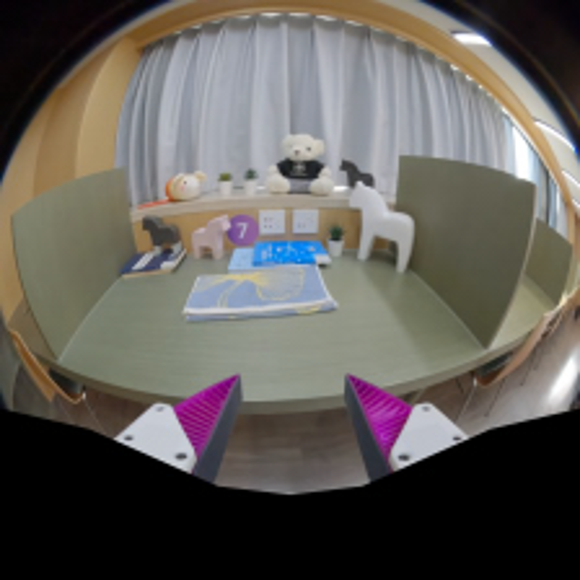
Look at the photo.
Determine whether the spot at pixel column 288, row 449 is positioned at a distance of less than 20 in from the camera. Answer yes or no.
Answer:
No
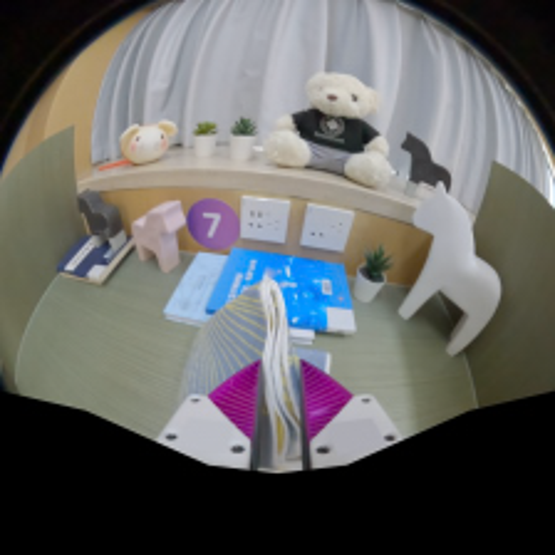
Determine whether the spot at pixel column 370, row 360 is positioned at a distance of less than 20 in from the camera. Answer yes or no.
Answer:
Yes
